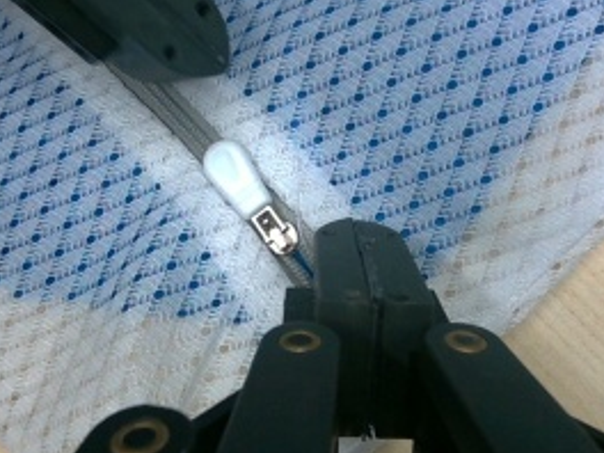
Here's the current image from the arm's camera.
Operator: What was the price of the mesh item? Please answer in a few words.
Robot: Cannot be determined from the photo.
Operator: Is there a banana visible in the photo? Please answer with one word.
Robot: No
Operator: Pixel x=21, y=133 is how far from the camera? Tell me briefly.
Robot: About 0.131 metres.
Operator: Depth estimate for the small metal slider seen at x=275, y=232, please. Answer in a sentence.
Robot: The small metal slider seen at x=275, y=232 sits about 0.115 metres away.
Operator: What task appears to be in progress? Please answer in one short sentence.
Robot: The gripper appears to be operating the zipper on a mesh fabric item.
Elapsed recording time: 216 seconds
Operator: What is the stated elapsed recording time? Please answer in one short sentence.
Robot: The stated elapsed recording time is 216 seconds.
